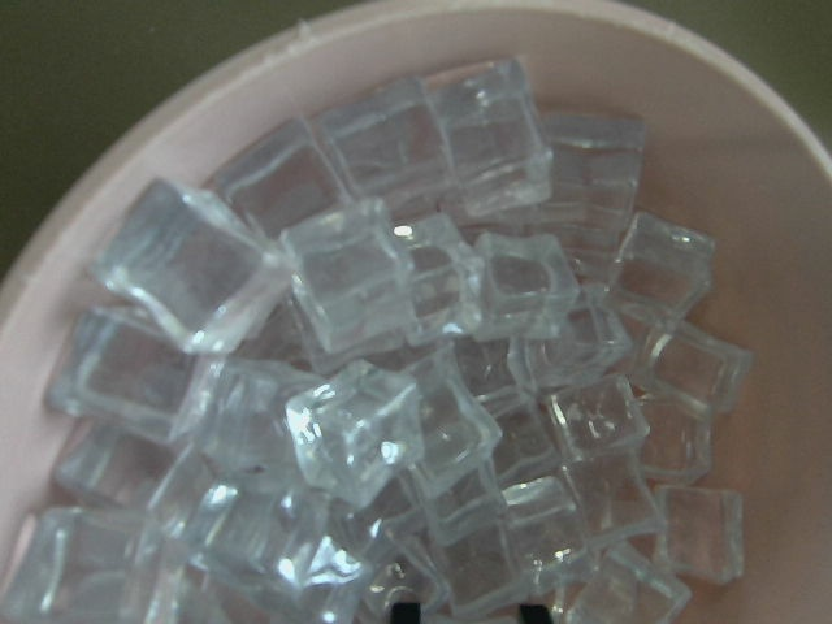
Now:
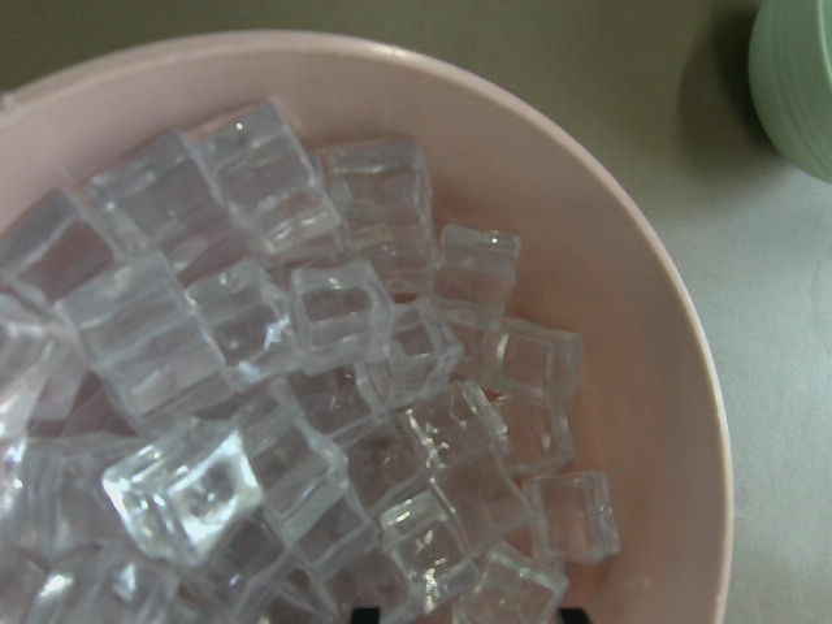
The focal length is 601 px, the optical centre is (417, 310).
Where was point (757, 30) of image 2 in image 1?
out of view
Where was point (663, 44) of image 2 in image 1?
out of view
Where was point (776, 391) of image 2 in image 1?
out of view
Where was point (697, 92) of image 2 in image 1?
out of view
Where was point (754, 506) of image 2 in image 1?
out of view
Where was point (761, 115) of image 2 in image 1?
out of view
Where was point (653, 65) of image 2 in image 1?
out of view
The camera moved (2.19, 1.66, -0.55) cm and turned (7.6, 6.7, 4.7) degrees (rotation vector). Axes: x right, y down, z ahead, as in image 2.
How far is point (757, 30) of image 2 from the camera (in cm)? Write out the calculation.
Same point in image 1: out of view, so can't triangulate
Depth ≈ 29.0 cm
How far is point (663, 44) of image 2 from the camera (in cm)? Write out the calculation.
Same point in image 1: out of view, so can't triangulate
Depth ≈ 29.3 cm
